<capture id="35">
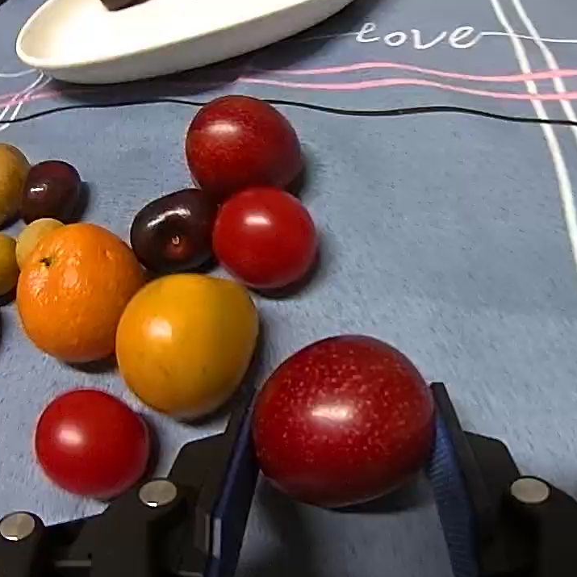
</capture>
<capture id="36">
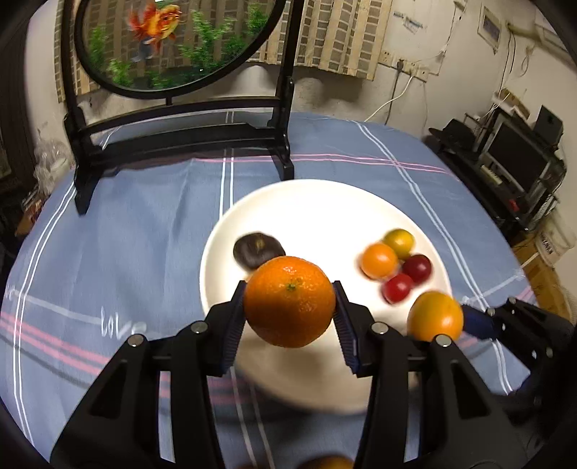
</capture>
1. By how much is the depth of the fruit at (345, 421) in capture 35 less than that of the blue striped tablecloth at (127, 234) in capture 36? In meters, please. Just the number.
0.124
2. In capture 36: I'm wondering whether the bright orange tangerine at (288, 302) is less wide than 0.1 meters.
Yes.
